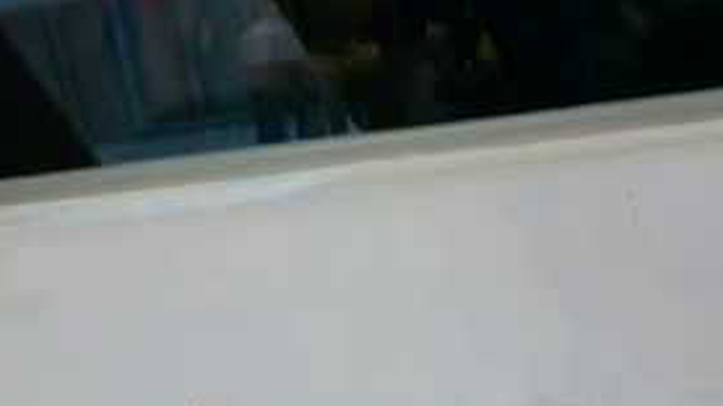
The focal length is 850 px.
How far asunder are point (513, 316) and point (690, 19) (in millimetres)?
255

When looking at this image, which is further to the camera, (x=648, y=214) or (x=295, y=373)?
(x=295, y=373)

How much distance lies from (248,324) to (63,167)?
0.643 ft

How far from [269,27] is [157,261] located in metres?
0.198

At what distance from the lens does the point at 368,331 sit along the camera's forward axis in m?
0.661

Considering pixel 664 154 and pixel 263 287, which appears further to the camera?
pixel 263 287

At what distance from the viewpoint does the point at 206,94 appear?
653mm

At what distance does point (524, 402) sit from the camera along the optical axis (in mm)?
676

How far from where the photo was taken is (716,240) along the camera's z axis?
2.038 ft

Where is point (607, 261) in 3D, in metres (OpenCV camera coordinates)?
(0.183, 0.044, 0.631)

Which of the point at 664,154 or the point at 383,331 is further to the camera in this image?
the point at 383,331

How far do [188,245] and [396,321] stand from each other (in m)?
0.170

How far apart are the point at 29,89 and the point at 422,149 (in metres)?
0.311

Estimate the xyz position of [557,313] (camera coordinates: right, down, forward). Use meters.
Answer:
(0.150, 0.084, 0.647)

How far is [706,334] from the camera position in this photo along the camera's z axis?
64.8 cm

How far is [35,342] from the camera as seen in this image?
0.679m

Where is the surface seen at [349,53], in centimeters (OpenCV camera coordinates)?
(-0.9, -11.3, 63.6)

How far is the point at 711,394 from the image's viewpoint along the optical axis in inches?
26.21

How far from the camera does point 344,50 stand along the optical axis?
0.635 metres

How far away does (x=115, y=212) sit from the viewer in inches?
25.06

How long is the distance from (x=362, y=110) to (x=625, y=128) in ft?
0.638
